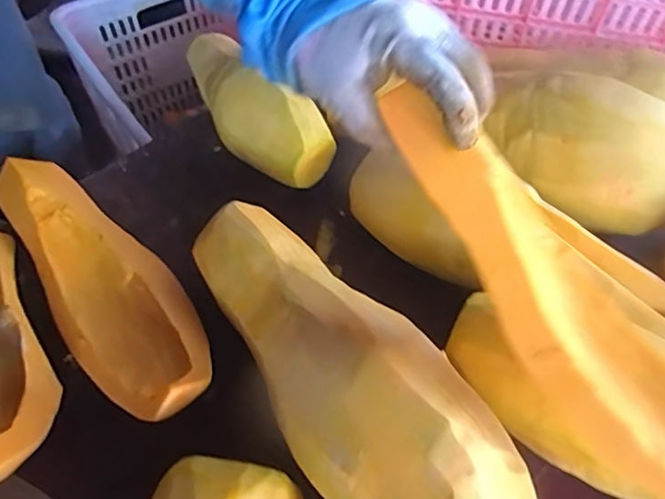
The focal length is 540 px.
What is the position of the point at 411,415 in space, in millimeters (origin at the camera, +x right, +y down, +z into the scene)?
(48, 101, 319)

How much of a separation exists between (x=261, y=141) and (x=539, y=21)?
362 mm

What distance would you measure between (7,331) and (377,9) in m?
0.416

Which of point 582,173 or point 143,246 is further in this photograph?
point 143,246

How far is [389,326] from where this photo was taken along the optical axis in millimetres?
381

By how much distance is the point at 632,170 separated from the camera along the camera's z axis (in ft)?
1.593

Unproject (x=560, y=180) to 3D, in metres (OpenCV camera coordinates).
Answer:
(0.218, -0.066, 0.507)

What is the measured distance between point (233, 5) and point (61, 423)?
1.194 feet

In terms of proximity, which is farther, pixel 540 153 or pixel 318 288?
pixel 540 153

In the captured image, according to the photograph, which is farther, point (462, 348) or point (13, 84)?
point (13, 84)

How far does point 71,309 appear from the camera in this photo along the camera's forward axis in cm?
49.8

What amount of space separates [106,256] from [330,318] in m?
0.256

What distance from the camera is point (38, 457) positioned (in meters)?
0.455

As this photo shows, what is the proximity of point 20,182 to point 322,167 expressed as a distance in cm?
30.0

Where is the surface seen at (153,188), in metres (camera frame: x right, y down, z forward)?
(-0.201, -0.068, 0.645)

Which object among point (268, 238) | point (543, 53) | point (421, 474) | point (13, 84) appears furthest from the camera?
point (543, 53)

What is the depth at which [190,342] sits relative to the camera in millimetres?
450

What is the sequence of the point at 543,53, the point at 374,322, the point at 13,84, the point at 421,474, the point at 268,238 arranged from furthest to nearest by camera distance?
the point at 543,53 > the point at 13,84 > the point at 268,238 > the point at 374,322 > the point at 421,474

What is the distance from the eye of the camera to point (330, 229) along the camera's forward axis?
0.597 meters

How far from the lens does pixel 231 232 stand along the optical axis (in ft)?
1.572

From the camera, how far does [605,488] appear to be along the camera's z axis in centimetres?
39.6

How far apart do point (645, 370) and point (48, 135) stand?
0.644 m

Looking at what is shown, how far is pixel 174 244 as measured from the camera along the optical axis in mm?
562
